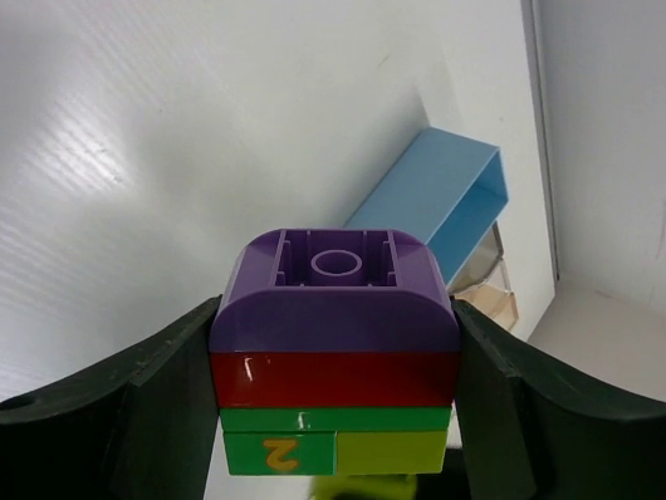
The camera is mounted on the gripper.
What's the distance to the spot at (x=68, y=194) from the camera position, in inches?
It's about 9.4 in away.
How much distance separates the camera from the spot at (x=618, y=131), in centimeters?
Around 60.0 cm.
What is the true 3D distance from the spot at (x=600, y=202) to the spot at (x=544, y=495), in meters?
It's about 0.787 m.
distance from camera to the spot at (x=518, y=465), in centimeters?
Maybe 7.9 cm.
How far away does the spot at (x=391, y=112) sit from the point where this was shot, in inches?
15.1 in.
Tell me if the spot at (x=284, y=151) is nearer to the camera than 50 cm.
Yes.
